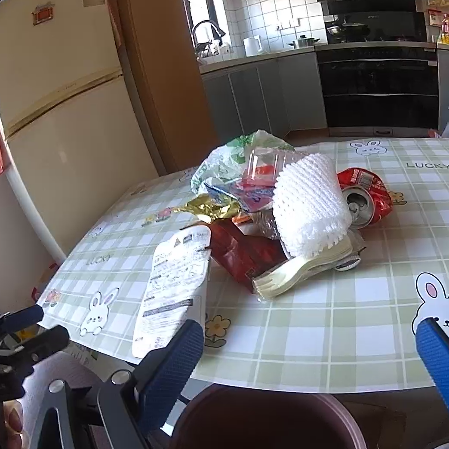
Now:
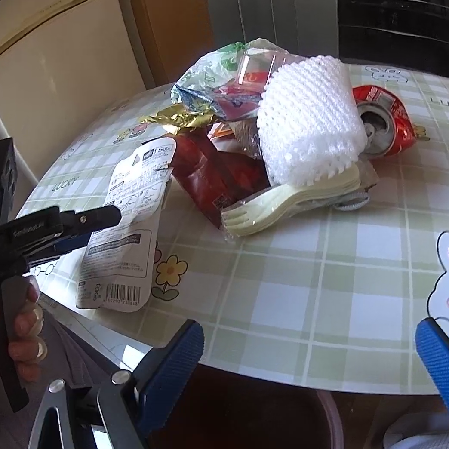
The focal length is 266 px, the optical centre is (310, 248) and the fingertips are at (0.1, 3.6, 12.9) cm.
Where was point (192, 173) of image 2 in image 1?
[226, 253]
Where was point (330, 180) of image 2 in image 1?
[329, 250]
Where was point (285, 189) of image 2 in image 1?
[299, 260]
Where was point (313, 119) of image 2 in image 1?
[313, 209]
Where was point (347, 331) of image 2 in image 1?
[354, 352]
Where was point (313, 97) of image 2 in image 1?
[311, 191]
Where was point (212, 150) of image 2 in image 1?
[240, 235]
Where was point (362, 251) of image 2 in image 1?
[360, 297]
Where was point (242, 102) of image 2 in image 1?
[259, 197]
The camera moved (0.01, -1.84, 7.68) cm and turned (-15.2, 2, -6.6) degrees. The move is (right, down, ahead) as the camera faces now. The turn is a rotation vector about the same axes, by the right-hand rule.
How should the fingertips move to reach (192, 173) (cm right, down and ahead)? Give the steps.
In image 1: (226, 253)
Lens distortion: too large to triangulate
Depth by eye ≈ 21.3 cm
Right of the camera ≈ -10.5 cm
Down from the camera ≈ -6.6 cm
From the fingertips = (right, down, depth) − fingertips = (-10.5, -6.6, 21.3) − (0.1, 3.6, 12.9) = (-10.6, -10.2, 8.4) cm
Between the fingers? no
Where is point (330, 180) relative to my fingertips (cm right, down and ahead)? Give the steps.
In image 1: (329, 250)
Lens distortion: small
Corrected for the turn = (329, 250) rotated by (15.2, -2, 6.6) degrees = (324, 180)
Disparity in x = 324 − 330 = -6 px, too small to triangulate
Depth by eye ≈ 19.5 cm
Right of the camera = (x − centre x) × depth ÷ focal length = (330 − 310) × 19.5 ÷ 266 = 1.5 cm
Down from the camera = (y − centre y) × depth ÷ focal length = (180 − 248) × 19.5 ÷ 266 = -5.0 cm
From the fingertips = (right, down, depth) − fingertips = (1.5, -5.0, 19.5) − (0.1, 3.6, 12.9) = (1.4, -8.6, 6.6) cm
Between the fingers? no
